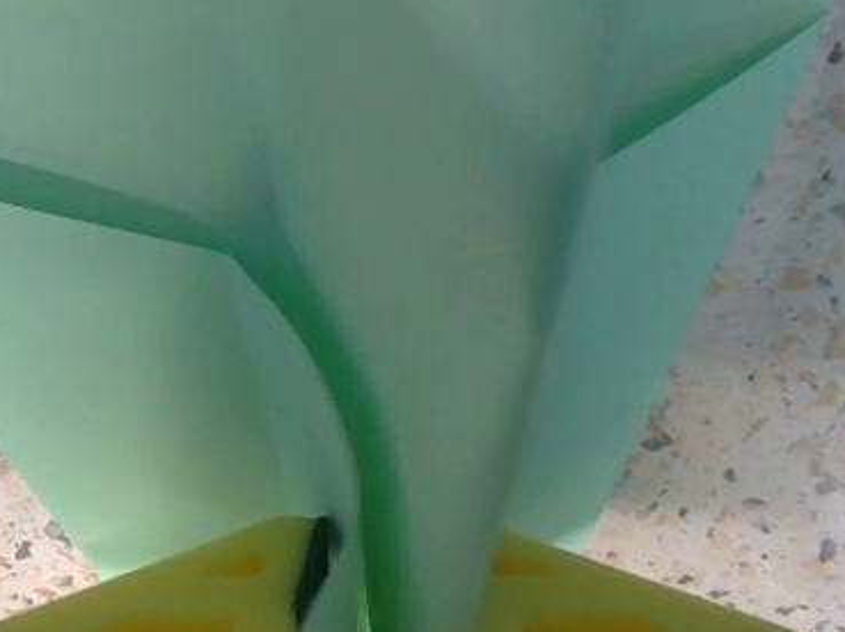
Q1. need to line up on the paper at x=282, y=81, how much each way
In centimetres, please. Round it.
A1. 1 cm to the left / 5 cm up

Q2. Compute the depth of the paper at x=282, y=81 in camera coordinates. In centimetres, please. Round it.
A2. Approximately 8 cm

